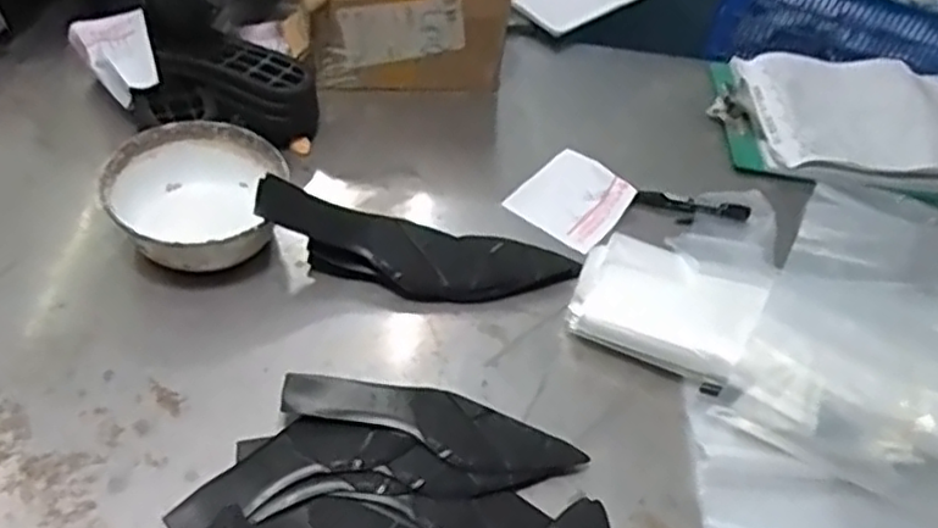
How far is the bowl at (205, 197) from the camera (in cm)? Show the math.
Opposite edges: (99, 178), (289, 178)
Physical span ≈ 16.8 cm
Apparent span = 289 − 99 = 190 px
Focal length ≈ 790 px
Depth = focal length × physical span / apparent span = 790 × 16.8 / 190 = 69.9 cm
